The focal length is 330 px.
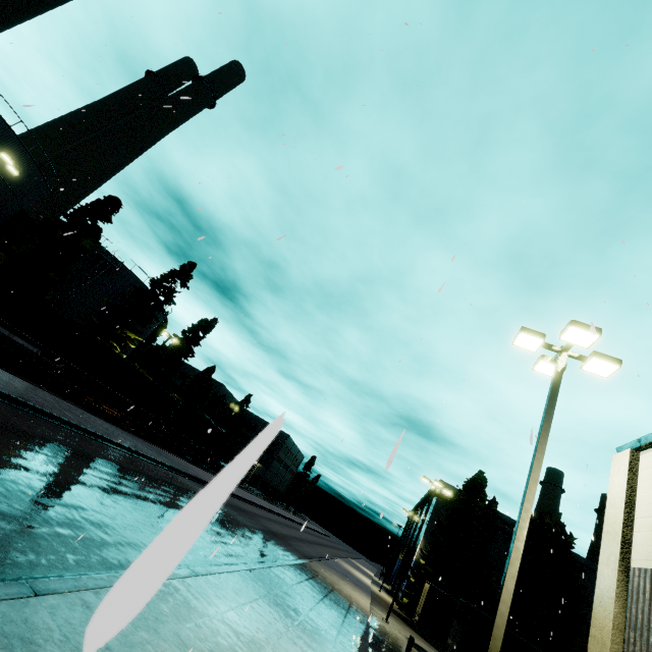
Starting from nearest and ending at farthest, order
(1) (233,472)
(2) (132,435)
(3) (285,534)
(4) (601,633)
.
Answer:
(1) (233,472), (4) (601,633), (2) (132,435), (3) (285,534)

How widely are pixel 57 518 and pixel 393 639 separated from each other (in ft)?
66.6

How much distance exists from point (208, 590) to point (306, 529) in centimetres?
6770

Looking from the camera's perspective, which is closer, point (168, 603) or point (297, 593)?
point (168, 603)

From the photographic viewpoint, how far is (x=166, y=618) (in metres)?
5.99

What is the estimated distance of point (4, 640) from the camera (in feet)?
11.9

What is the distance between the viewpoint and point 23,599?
433 centimetres

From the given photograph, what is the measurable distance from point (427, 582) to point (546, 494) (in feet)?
129

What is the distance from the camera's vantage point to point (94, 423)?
68.0ft

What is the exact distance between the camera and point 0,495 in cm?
688

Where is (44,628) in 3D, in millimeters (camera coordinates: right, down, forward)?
(-3561, 3818, 4121)

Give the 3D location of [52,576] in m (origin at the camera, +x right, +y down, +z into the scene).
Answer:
(-4.59, 4.19, 5.46)

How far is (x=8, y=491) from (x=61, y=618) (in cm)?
444

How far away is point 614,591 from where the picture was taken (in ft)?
20.7

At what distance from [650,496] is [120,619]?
997cm

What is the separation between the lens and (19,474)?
8.35 m

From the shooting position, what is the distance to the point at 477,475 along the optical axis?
1465 inches

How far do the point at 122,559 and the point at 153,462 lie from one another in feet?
57.0

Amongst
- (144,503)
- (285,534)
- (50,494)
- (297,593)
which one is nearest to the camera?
(50,494)

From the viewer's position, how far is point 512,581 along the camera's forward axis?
6453mm

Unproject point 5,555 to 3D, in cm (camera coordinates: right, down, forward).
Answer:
(-524, 376, 534)

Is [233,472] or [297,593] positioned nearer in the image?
[233,472]

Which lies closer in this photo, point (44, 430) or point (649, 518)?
point (649, 518)
